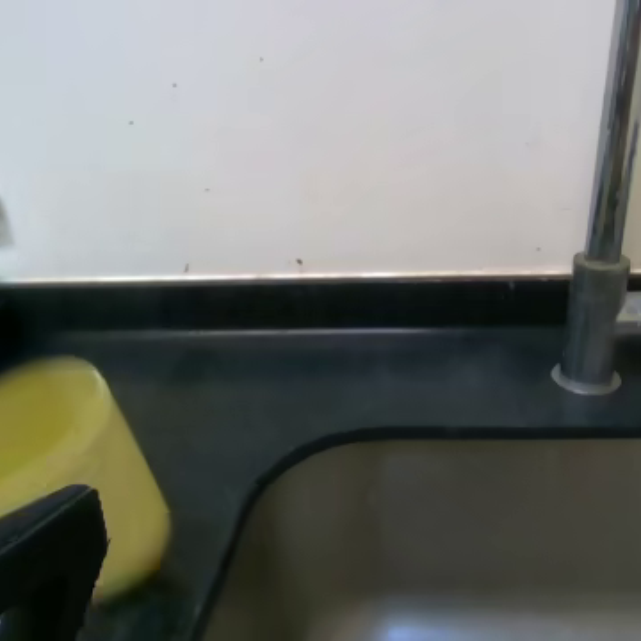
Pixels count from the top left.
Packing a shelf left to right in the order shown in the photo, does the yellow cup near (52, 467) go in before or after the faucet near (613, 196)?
Before.
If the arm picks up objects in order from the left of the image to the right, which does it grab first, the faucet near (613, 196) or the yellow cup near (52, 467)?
The yellow cup.
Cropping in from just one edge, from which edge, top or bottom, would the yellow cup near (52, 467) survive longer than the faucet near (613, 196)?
Top.
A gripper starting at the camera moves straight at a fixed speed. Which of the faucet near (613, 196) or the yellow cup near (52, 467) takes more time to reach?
The faucet.
